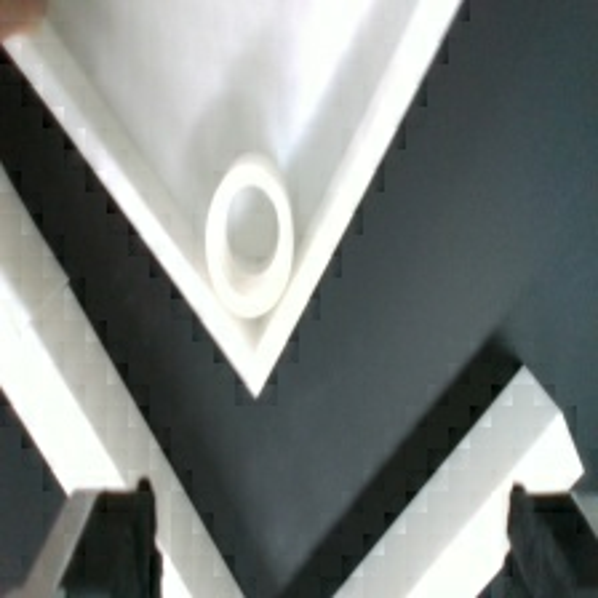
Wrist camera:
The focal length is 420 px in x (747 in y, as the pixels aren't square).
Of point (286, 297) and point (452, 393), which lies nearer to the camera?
point (286, 297)
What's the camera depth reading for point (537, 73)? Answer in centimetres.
18.1
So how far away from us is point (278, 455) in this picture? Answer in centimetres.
20.1
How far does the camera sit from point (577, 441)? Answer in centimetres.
20.8
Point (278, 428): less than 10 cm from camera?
nope
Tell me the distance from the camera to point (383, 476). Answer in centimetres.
20.6
